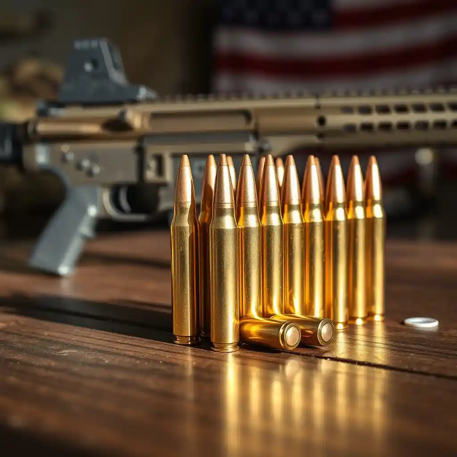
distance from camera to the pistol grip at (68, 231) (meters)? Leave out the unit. 0.845
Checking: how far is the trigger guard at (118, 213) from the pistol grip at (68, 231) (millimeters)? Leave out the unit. 55
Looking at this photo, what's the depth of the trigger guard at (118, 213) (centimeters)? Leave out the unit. 86.8
